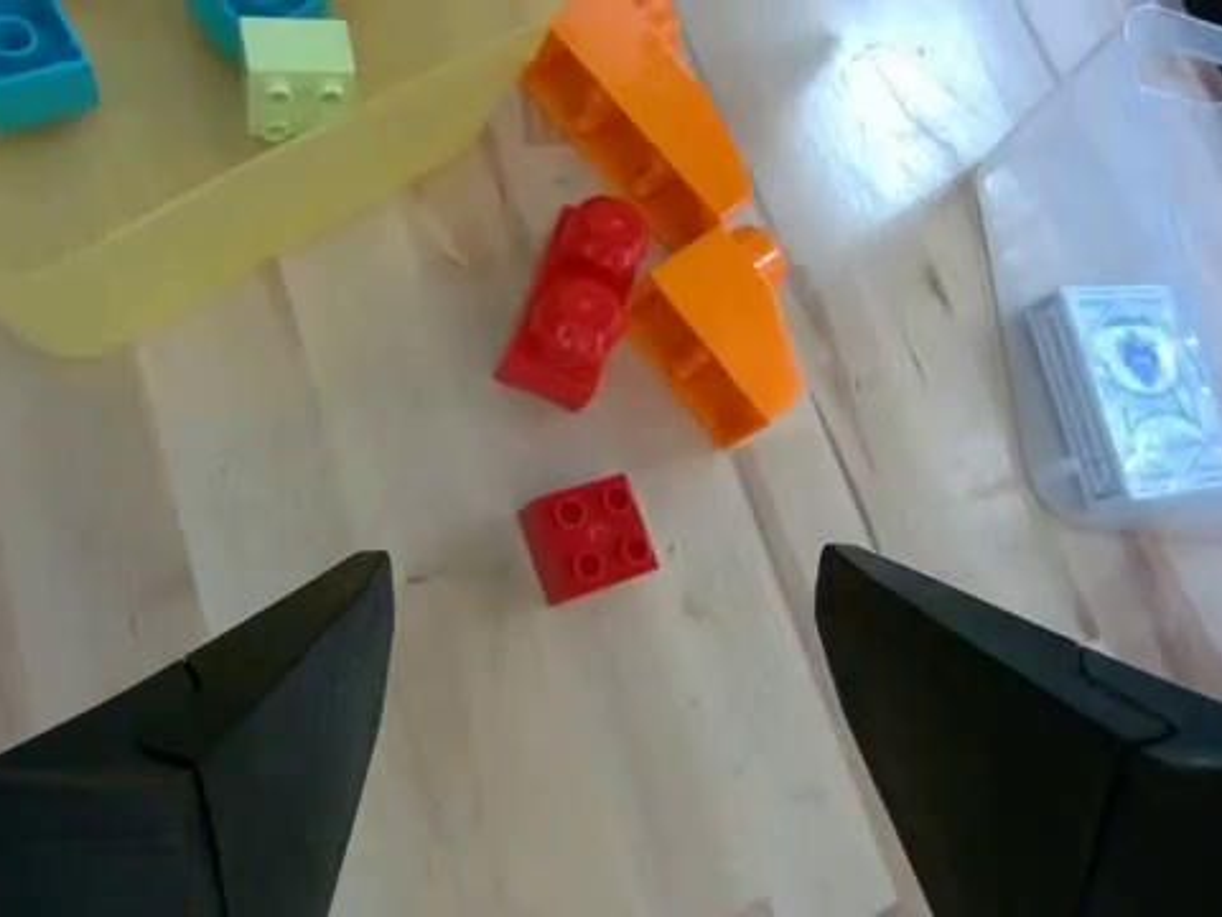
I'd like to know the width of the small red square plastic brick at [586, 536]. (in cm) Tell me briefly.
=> Close to 3.5 centimetres.
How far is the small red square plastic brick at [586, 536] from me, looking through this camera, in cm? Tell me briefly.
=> Around 24.6 centimetres.
